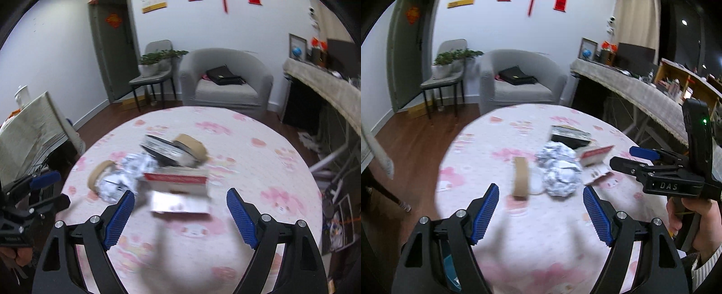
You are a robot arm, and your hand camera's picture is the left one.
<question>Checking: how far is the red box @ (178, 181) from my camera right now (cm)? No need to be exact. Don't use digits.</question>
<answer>sixteen centimetres</answer>
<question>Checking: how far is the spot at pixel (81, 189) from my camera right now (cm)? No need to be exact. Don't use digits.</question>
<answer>twenty-one centimetres</answer>
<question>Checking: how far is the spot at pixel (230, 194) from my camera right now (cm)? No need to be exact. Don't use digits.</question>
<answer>eleven centimetres</answer>
